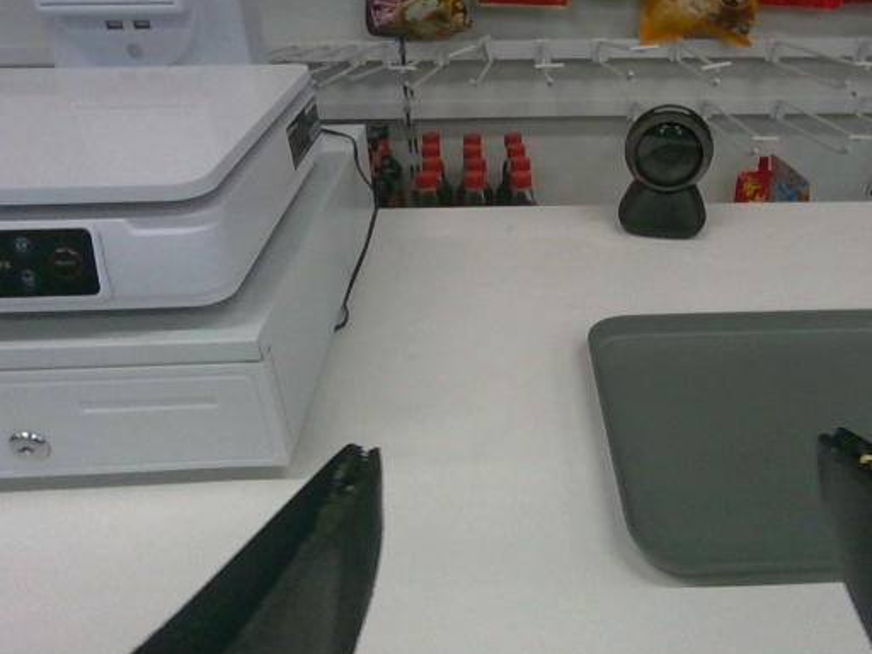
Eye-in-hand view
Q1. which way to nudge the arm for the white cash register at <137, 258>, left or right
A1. left

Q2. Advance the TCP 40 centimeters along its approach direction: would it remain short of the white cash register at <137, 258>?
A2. no

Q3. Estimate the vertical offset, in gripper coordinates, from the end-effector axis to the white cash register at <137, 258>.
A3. down by 8.8 centimeters

